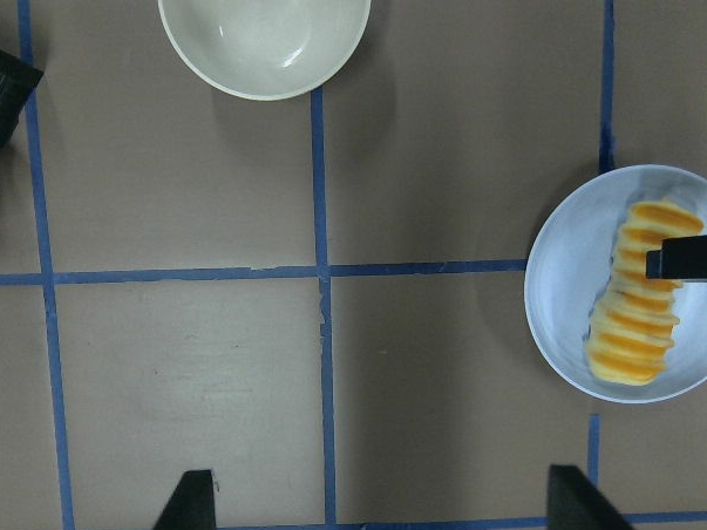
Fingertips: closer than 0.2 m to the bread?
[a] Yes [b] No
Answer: b
